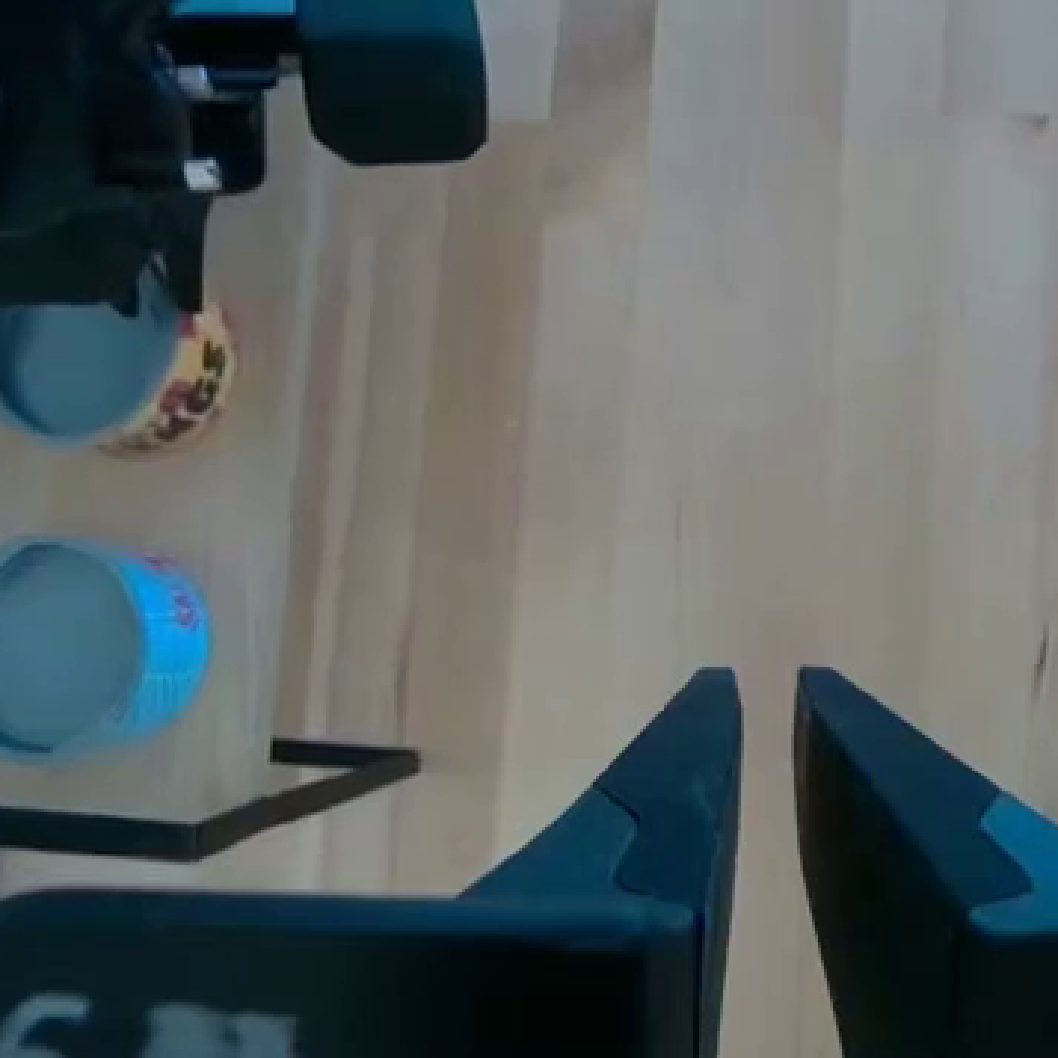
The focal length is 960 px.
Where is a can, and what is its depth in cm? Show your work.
Pixel: (75, 656)
Opposite edges: (75, 540), (75, 754)
Apparent size = 754 - 540 = 214 px
Physical size ≈ 6.1 cm
Distance = focal length × physical size / apparent size = 960 × 6.1 / 214 = 27.4 cm
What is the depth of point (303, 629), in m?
0.45
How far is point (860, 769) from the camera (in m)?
0.08
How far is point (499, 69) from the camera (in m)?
0.47
